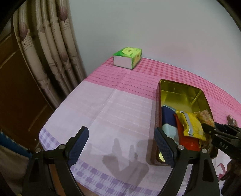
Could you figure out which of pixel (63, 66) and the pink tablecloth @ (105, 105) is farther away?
pixel (63, 66)
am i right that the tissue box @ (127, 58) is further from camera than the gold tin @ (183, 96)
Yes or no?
yes
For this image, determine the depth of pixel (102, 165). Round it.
It's about 16 cm away.
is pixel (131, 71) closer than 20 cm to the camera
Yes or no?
no
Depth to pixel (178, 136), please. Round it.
It's 15 cm away.
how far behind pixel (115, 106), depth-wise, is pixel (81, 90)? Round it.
Something like 5 cm.
